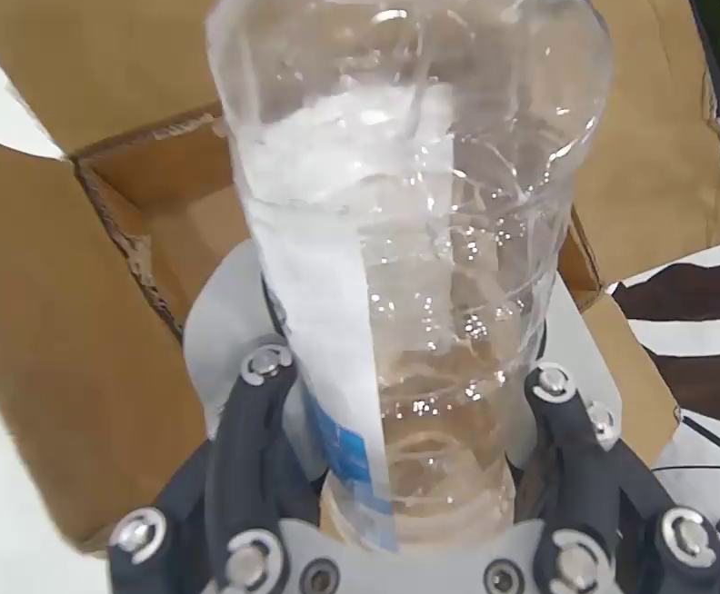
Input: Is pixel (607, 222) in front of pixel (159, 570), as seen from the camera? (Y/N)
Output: N
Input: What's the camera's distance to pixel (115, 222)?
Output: I'd say 25.2 cm.
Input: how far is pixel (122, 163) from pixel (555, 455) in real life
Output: I get 27.6 cm.
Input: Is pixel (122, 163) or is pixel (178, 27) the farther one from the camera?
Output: The more distant is pixel (122, 163).
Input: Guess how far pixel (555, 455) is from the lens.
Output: 7.8 cm from the camera.
